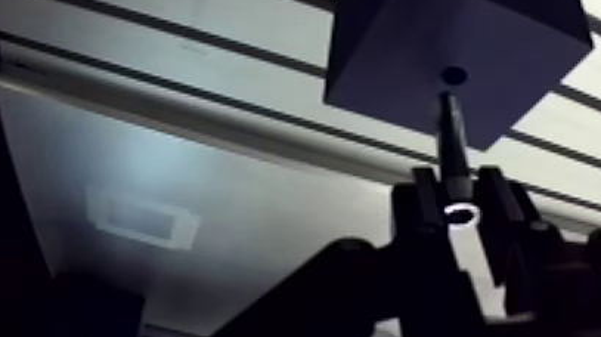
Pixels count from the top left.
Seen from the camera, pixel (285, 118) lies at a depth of 35.6 cm.
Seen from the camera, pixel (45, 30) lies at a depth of 30.5 cm.
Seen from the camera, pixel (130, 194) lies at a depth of 44.5 cm.
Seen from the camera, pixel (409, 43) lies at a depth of 18.5 cm.
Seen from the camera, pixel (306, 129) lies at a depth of 35.9 cm.
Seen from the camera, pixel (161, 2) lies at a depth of 27.7 cm.
